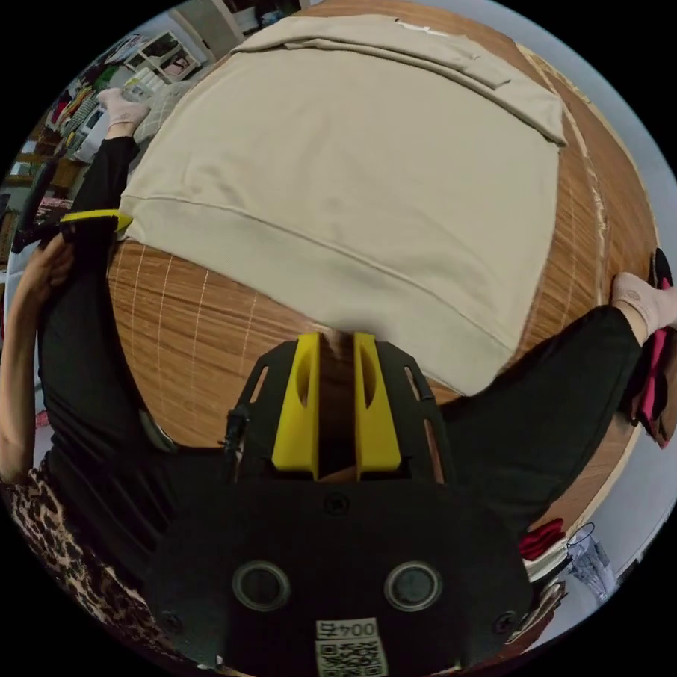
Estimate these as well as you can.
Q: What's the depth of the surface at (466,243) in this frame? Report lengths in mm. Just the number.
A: 174
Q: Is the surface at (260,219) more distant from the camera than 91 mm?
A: Yes.
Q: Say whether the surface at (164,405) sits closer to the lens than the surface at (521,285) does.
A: No.
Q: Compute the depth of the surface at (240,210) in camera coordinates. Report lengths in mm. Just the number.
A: 189
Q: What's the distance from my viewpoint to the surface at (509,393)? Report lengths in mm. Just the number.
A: 189
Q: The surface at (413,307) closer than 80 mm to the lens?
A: No.
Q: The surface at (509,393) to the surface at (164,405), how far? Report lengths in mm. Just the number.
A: 480
